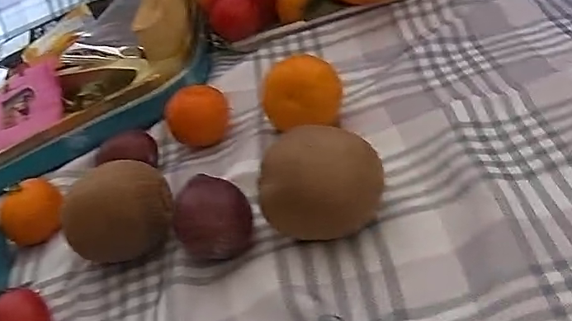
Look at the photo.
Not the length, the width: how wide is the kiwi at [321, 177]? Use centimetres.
5.3 cm
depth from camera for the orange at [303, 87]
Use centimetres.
31.6 cm
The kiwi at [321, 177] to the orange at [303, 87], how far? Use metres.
0.088 m
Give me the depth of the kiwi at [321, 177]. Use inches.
9.8 in
